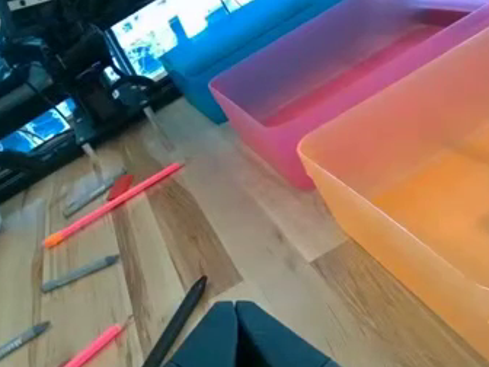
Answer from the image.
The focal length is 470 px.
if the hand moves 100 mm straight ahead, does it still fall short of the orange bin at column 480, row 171 Yep.
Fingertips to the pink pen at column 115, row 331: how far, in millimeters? The straight-line distance between the gripper tips and the pink pen at column 115, row 331 is 268 mm.
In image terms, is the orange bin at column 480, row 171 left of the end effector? Nope.
